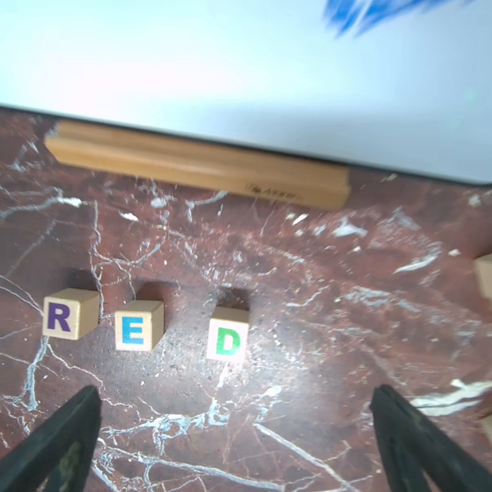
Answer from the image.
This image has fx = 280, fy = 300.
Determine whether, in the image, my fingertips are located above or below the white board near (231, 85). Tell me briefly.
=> In the image, the fingertips are below the white board near (231, 85).
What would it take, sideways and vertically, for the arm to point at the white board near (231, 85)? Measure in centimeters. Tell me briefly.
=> Approximately 0.3 centimetres to the left and 9.1 centimetres up.
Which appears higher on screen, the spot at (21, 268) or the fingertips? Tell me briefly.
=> The spot at (21, 268) is higher in the picture.
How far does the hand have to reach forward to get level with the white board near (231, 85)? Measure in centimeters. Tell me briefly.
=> Close to 9.4 centimetres.
